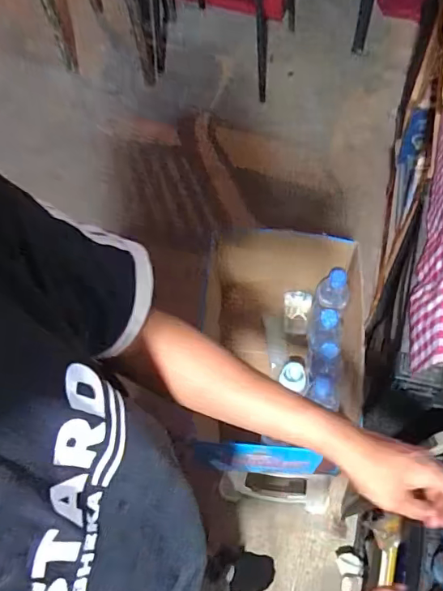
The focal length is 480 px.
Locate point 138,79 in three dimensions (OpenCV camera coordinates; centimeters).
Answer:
(-28.7, -76.1, 198.8)

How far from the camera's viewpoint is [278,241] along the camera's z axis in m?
0.953

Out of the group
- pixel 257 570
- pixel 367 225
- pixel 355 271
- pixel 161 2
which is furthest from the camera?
pixel 161 2

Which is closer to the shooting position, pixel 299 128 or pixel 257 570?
pixel 257 570

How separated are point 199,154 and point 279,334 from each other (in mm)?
1009

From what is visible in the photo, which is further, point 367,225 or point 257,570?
point 367,225

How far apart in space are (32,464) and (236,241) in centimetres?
75.3

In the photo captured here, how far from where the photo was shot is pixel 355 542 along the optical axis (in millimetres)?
1143

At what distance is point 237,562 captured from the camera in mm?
1252

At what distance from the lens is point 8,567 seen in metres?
0.234

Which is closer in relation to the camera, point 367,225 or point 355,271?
point 355,271

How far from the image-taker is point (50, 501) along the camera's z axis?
26.8 centimetres

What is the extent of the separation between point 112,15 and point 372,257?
4.005 ft

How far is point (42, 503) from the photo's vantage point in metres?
0.259

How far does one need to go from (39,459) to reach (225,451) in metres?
0.556

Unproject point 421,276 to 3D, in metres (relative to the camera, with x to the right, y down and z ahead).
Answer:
(0.331, -0.027, 0.781)

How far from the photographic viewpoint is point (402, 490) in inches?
16.44

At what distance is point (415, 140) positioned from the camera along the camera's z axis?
1.316 meters

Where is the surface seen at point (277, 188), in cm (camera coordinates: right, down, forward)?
(20.8, -35.8, 178.8)

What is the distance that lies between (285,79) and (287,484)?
1.471 m

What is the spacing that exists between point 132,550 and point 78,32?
193.6cm

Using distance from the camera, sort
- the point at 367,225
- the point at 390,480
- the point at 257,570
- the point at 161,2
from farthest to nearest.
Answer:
the point at 161,2 > the point at 367,225 > the point at 257,570 > the point at 390,480

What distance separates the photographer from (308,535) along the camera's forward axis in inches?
49.54
